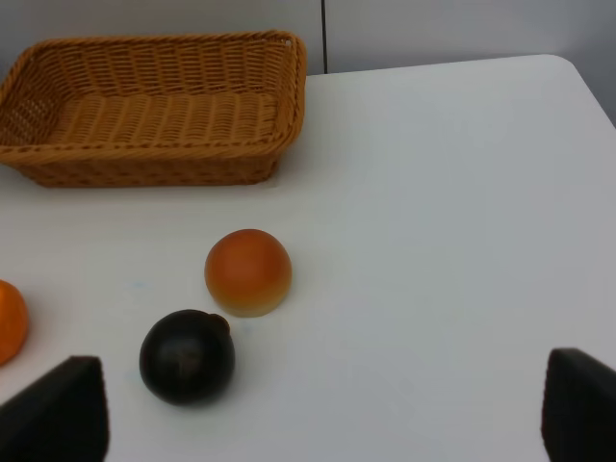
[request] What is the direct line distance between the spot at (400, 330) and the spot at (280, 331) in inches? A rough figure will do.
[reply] ~4 inches.
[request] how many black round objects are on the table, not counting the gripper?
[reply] just one
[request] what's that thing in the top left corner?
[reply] a brown woven basket
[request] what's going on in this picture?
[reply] a brown woven basket sits at the back of a white table, with a few round objects in orange, reddish-brown and black in front of it.
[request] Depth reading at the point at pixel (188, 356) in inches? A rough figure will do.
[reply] ~15 inches.
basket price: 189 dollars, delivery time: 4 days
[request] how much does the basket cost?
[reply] 189 dollars
